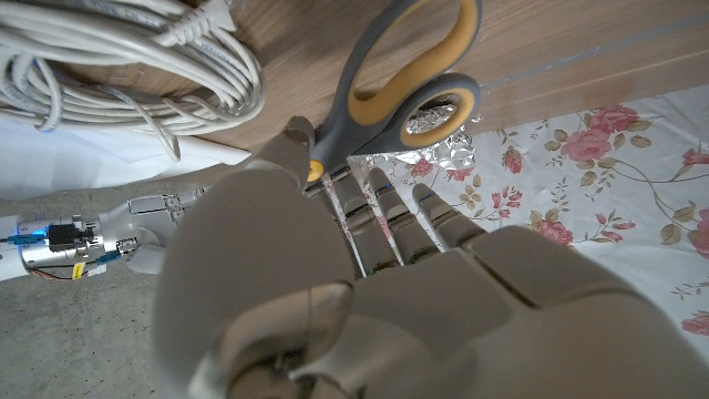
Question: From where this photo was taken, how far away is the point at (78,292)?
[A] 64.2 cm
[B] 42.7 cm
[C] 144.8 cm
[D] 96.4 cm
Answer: A

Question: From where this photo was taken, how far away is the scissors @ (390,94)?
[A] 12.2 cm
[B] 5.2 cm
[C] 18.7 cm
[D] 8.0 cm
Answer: A

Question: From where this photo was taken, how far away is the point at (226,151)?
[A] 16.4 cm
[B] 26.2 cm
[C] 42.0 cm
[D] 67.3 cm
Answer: C

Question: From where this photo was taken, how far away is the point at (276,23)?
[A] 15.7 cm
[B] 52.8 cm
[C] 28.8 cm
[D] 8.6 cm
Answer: A

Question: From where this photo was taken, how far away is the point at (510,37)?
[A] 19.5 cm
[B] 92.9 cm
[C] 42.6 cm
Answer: A

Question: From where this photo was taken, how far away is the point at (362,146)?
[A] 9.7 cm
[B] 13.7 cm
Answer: B

